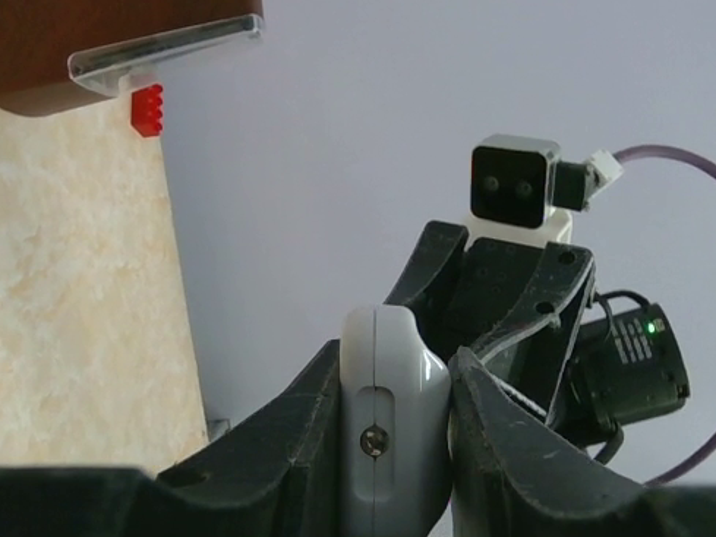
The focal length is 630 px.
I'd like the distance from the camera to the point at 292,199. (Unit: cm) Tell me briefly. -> The point at 292,199 is at a depth of 83.7 centimetres.
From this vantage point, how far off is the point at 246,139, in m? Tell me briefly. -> From the viewpoint of this photo, the point at 246,139 is 0.831 metres away.
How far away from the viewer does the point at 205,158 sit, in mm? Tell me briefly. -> The point at 205,158 lies at roughly 838 millimetres from the camera.
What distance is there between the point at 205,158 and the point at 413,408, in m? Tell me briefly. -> A string stretched from the point at 205,158 to the point at 413,408 would measure 0.772 metres.
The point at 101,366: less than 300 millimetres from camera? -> No.
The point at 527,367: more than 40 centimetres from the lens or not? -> No.
